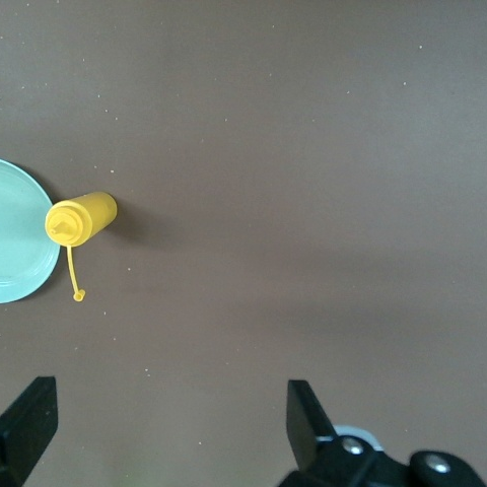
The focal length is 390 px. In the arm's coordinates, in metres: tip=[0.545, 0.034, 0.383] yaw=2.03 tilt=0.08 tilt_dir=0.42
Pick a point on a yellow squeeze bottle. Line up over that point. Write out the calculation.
Yellow squeeze bottle: pixel (73, 220)
Spot straight below the gripper: (191, 234)
Error right in the picture ≈ -0.114 m
Error up in the picture ≈ 0.041 m
Picture right, in the arm's axes = (cos(yaw), sin(yaw)) = (cos(2.03), sin(2.03)) = (-0.443, 0.896)
Picture up, in the arm's axes = (-sin(yaw), cos(yaw)) = (-0.896, -0.443)
Move = error right × picture right + error up × picture up = -0.114 × (-0.443, 0.896) + 0.041 × (-0.896, -0.443) = (0.014, -0.120) m
New position = tip + move = (0.545, 0.034) + (0.014, -0.120) = (0.559, -0.086) m
Length of the move = √(0.014² + (-0.120)²) = 0.121 m
Lined up before moving (within 0.02 m)? 0.121 ≥ 0.02, so no
